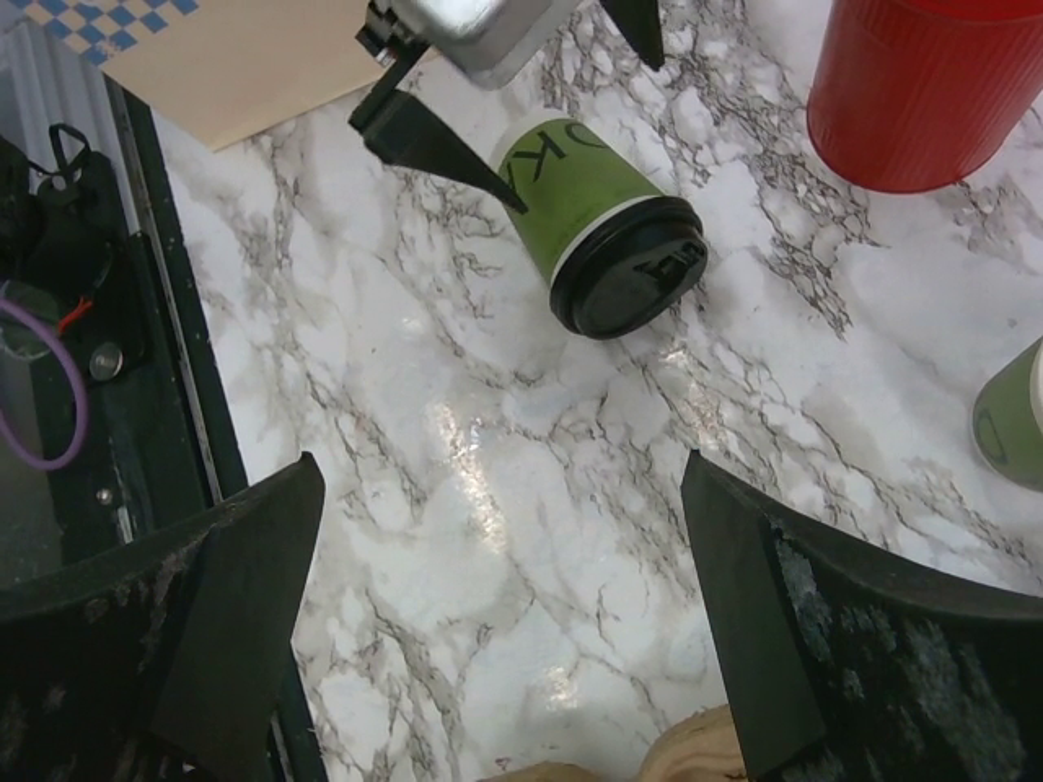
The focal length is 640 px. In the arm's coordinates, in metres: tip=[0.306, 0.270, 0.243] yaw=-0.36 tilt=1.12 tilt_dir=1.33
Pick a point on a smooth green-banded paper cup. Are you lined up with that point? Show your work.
Smooth green-banded paper cup: at (616, 248)
Going straight down, the gripper lands at: (615, 519)
Offset right in the image ≈ 0.017 m
Offset up in the image ≈ 0.122 m
Image right, in the arm's axes = (cos(yaw), sin(yaw)) = (cos(-0.36), sin(-0.36)) = (0.936, -0.352)
Image up, in the arm's axes = (-sin(yaw), cos(yaw)) = (0.352, 0.936)
Move = offset right × image right + offset up × image up = 0.017 × (0.936, -0.352) + 0.122 × (0.352, 0.936) = (0.059, 0.108) m
Goal = tip + move = (0.306, 0.270) + (0.059, 0.108) = (0.365, 0.378) m
Length of the move = √(0.059² + 0.108²) = 0.123 m
Lined up (within 0.02 m)? 0.123 ≥ 0.02, so no
